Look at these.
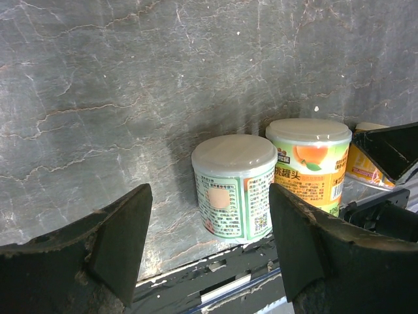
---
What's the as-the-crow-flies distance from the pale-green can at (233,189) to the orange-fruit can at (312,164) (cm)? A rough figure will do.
8 centimetres.
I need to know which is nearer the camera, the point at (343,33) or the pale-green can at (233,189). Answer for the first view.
The pale-green can at (233,189).
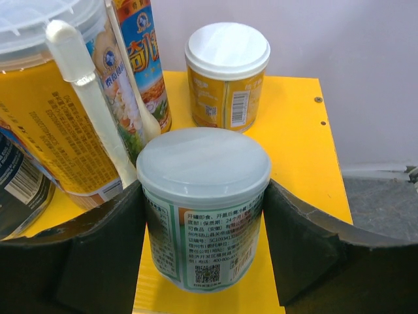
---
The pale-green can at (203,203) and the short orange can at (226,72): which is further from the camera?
The short orange can.
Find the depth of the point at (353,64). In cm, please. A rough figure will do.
39 centimetres.
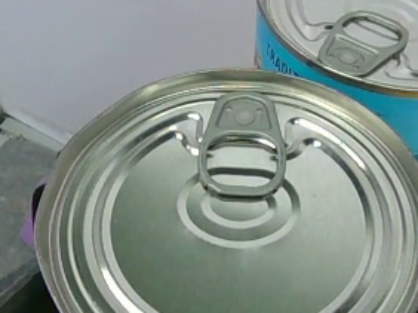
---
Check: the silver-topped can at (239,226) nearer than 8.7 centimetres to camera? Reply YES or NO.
NO.
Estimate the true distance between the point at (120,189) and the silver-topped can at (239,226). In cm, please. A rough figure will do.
3 centimetres.
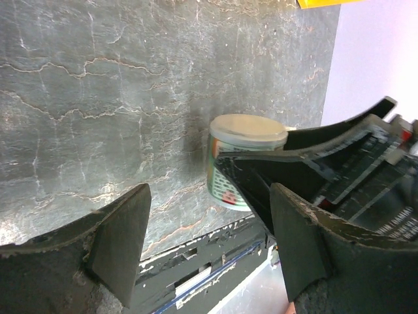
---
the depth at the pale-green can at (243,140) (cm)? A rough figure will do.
20 centimetres.
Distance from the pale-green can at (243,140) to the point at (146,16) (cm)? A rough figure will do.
12 centimetres.
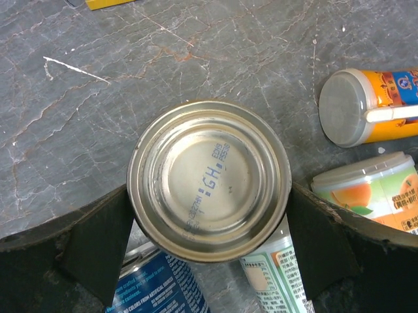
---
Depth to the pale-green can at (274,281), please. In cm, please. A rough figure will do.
17 centimetres.
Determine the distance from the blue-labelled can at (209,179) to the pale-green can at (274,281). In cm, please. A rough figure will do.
9 centimetres.
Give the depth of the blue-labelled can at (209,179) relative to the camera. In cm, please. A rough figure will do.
13 centimetres.
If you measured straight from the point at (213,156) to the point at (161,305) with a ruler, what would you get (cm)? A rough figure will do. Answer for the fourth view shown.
16 centimetres.
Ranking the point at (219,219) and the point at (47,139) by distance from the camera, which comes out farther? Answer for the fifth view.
The point at (47,139).
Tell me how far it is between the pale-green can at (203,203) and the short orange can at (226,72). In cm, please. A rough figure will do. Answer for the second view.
11 centimetres.
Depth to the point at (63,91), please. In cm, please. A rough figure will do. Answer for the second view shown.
10 centimetres.
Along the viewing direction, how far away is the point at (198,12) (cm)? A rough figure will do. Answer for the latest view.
26 centimetres.
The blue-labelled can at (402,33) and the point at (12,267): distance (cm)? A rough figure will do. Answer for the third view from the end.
57 centimetres.
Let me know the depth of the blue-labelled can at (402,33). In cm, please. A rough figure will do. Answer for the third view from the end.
17 centimetres.
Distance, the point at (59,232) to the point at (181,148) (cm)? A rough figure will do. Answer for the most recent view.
7 centimetres.
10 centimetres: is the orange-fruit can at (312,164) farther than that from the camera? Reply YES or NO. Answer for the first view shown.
YES.
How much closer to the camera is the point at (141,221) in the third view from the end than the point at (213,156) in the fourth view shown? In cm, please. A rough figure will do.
10 centimetres.
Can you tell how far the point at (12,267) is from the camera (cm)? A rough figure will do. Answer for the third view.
65 centimetres.
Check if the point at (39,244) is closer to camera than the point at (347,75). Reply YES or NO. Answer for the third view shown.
YES.
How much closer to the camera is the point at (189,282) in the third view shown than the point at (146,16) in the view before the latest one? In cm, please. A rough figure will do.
7 centimetres.
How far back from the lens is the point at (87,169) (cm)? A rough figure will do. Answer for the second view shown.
13 centimetres.
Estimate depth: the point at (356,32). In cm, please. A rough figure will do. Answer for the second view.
36 centimetres.
